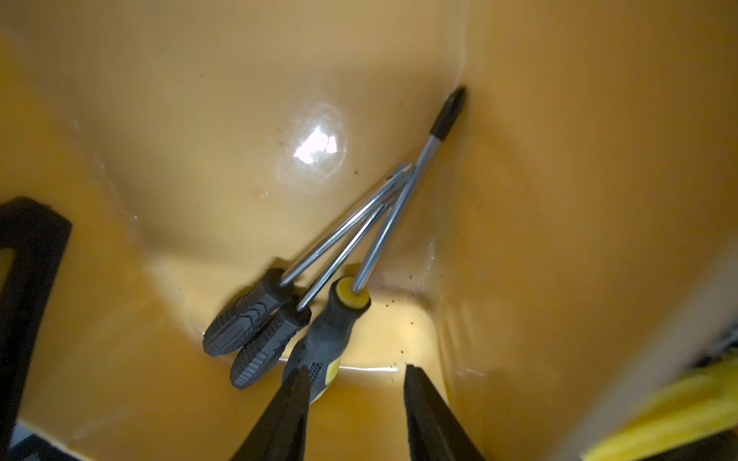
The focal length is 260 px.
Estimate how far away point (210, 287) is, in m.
0.132
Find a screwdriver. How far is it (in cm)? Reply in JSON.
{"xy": [242, 317], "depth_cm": 12.8}
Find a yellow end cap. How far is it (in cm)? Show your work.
Pixel: (354, 301)
Opposite edges: (338, 282), (365, 305)
Apparent span = √((365 - 338)² + (305 - 282)²) = 35 px
Physical span ≈ 1.6 cm
Depth = focal length × physical span / apparent span = 260 × 1.6 / 35 = 11.9 cm
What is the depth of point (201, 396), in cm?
13.9
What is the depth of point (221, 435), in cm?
13.2
